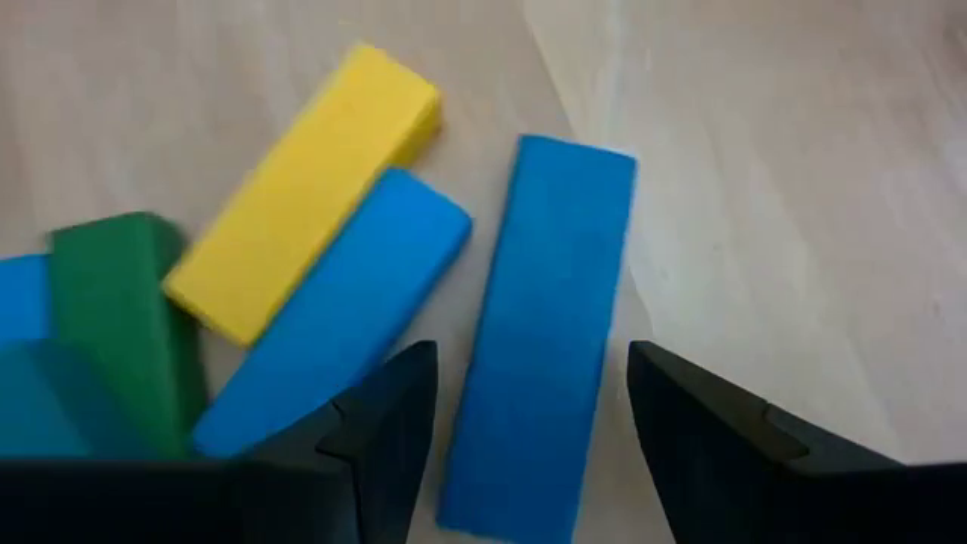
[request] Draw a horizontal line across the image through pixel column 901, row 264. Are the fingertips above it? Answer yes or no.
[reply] no
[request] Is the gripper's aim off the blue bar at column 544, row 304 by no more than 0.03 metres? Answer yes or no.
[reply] yes
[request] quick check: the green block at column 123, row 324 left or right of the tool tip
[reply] left
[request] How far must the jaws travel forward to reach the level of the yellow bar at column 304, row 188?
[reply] 16 millimetres
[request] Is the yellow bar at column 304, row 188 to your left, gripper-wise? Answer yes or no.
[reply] yes
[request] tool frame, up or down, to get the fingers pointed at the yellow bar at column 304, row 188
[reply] up
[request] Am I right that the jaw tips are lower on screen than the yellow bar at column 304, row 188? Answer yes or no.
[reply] yes
